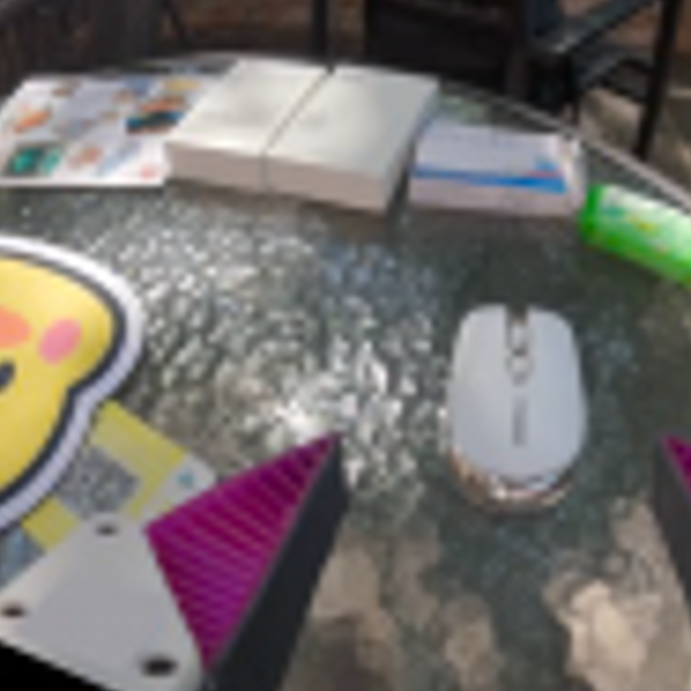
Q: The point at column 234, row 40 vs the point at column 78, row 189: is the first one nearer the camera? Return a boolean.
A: false
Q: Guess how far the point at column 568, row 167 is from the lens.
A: 37.8 cm
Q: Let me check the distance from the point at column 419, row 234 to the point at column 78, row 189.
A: 23.8 cm
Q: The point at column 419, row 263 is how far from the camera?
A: 34.9 cm
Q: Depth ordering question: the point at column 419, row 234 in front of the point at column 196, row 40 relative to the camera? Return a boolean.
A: true
